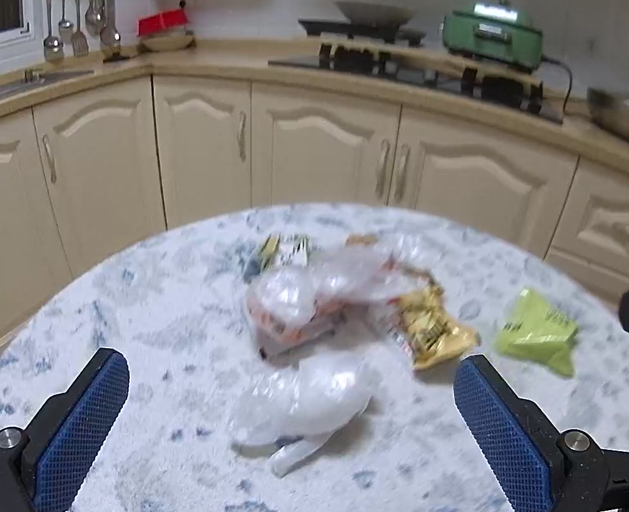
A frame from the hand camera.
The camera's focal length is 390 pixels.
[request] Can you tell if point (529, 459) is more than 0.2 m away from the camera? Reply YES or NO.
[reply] NO.
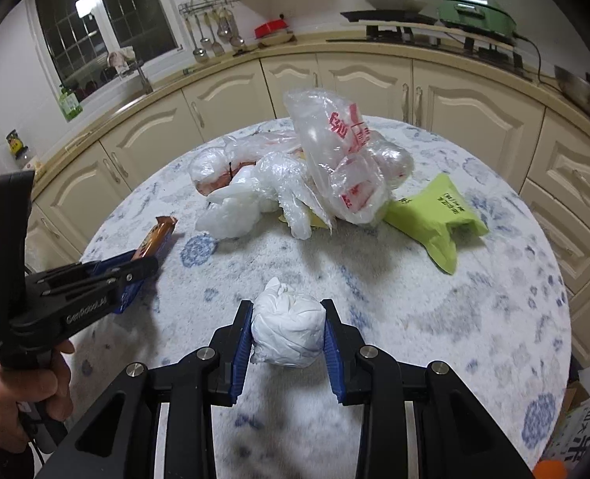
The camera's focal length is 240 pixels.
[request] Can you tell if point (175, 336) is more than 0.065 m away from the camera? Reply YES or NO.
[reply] YES.
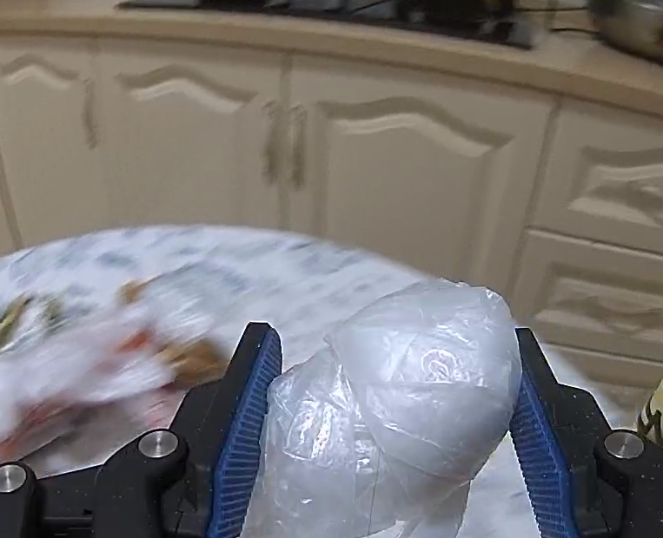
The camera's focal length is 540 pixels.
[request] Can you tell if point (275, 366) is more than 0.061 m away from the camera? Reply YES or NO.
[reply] YES.
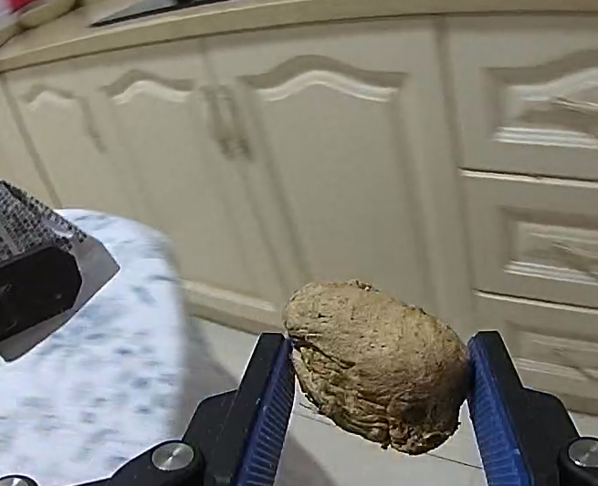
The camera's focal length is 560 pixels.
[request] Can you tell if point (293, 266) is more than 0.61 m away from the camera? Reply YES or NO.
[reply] YES.
